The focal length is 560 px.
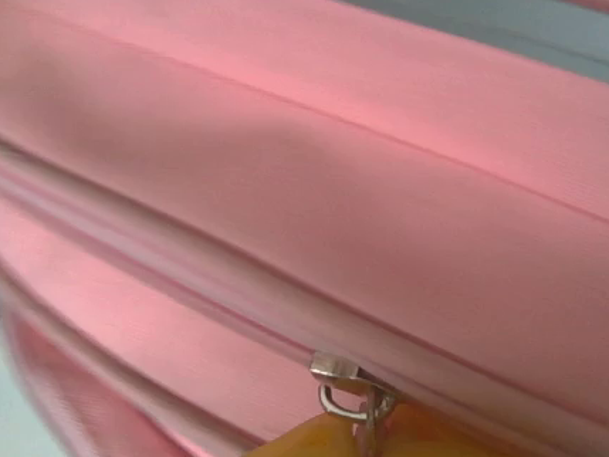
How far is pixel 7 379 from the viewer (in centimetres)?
26.3

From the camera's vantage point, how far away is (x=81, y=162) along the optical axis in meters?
0.119

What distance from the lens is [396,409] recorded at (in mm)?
89

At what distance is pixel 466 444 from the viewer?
7.5 cm
